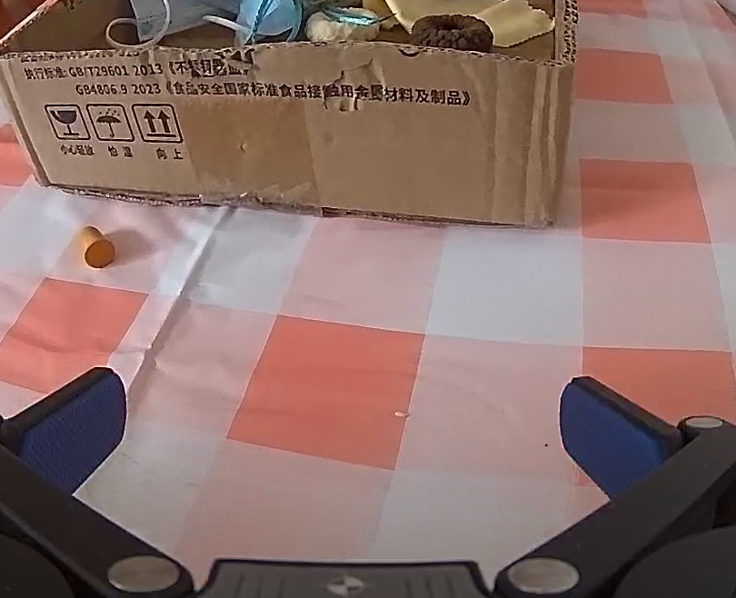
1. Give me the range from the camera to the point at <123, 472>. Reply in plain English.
The depth is 8.1 inches.
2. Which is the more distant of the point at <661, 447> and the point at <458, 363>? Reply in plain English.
The point at <458, 363> is the farther one.
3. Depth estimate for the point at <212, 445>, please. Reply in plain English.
Approximately 8.5 inches.
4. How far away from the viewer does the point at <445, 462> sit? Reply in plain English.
Somewhere near 8.1 inches.
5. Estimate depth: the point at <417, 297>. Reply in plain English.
10.0 inches or so.
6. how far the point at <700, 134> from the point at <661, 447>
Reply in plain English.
Roughly 10.5 inches in a straight line.
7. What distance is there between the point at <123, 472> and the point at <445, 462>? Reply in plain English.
They're about 4.1 inches apart.
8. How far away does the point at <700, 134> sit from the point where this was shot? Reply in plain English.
About 12.1 inches from the camera.
